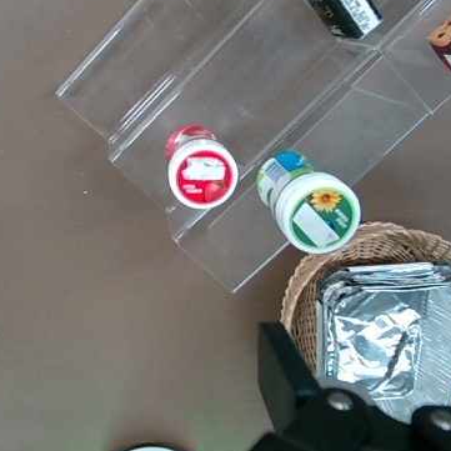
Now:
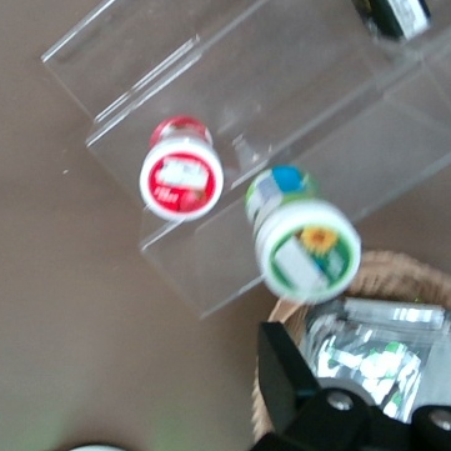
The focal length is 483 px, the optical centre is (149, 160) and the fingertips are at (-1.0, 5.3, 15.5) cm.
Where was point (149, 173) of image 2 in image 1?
[176, 172]
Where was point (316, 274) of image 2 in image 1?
[328, 229]
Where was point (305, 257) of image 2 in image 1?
[318, 216]
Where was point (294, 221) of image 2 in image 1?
[304, 189]
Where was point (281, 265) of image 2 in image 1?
[300, 226]
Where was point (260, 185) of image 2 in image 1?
[267, 170]
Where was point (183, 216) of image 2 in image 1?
[209, 205]
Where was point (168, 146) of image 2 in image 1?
[188, 149]
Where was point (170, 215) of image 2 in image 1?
[198, 206]
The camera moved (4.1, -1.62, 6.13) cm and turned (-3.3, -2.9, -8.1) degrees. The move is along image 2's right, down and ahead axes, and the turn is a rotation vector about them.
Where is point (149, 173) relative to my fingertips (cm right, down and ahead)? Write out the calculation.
Same point in image 1: (176, 172)
Lens distortion: small
Without the rotation = (176, 172) rotated by (3.3, 2.9, 8.1) degrees = (201, 150)
Disparity in x = 201 − 149 = 52 px
Pixels from centre = 201 − 149 = 52 px
Depth = (focal length × move right − pixels from centre × move ahead) / disparity = (483 × 4.1 − 52 × 6.13) / 52 = (1980.3 − 318.76) / 52 = 1661.54 / 52 = 32.0 cm
Right of the camera = (x − centre x) × depth / focal length = (149 − 149) × 32.0 / 483 = 0.0 cm
Down from the camera = (y − centre y) × depth / focal length = (173 − 160) × 32.0 / 483 = 0.9 cm
Offset = (right, down, depth) − fingertips = (0.0, 0.9, 32.0) − (-1.0, 5.3, 15.5) = (1.0, -4.4, 16.5) cm
Between the fingers? no
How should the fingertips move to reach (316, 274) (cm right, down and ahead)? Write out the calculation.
Same point in image 1: (328, 229)
Lens distortion: small
Without the rotation = (328, 229) rotated by (3.3, 2.9, 8.1) degrees = (345, 228)
Disparity in y = 228 − 274 = -46 px
Pixels from centre = 228 − 160 = 68 px
Depth = (focal length × move down − pixels from centre × move ahead) / disparity = (483 × (-1.62) − 68 × 6.13) / (-46) = (-782.46 − 416.84) / (-46) = -1199.3 / (-46) = 26.1 cm
Right of the camera = (x − centre x) × depth / focal length = (316 − 149) × 26.1 / 483 = 9.0 cm
Down from the camera = (y − centre y) × depth / focal length = (274 − 160) × 26.1 / 483 = 6.2 cm
Offset = (right, down, depth) − fingertips = (9.0, 6.2, 26.1) − (-1.0, 5.3, 15.5) = (10.0, 0.9, 10.6) cm
Between the fingers? no
